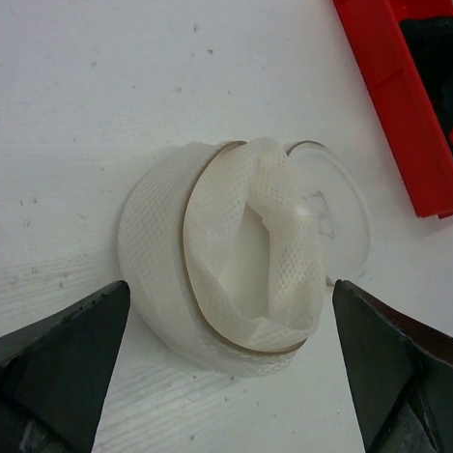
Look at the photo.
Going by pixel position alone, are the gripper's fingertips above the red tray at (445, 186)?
No.

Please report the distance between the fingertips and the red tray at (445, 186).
I estimate 43.7 cm.

